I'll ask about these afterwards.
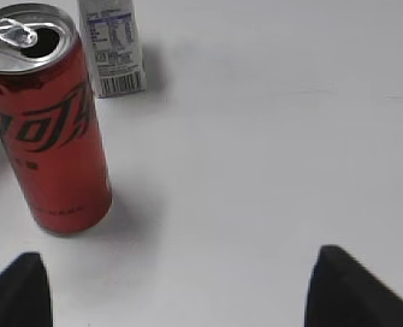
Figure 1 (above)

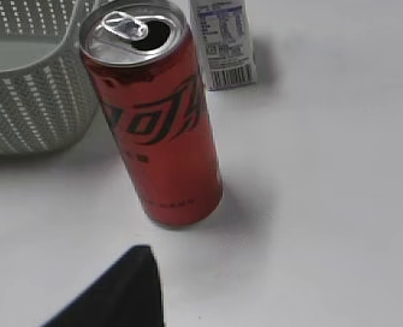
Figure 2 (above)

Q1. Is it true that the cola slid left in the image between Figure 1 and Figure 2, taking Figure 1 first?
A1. No

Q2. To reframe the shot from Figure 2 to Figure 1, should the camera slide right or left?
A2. Right

